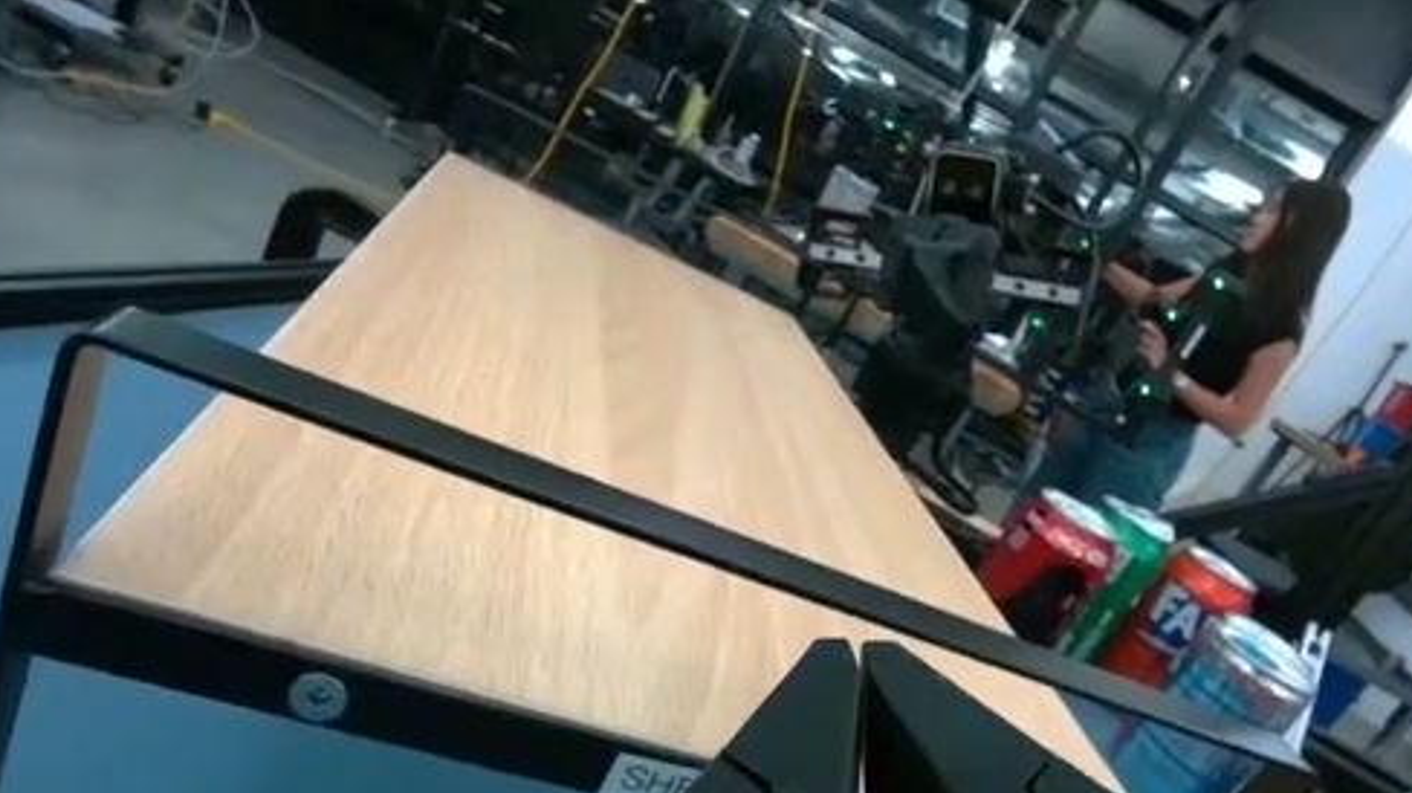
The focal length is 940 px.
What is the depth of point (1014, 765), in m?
0.07
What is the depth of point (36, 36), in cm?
273.7
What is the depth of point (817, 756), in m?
0.07
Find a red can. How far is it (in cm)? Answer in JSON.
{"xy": [1045, 565], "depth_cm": 58.3}
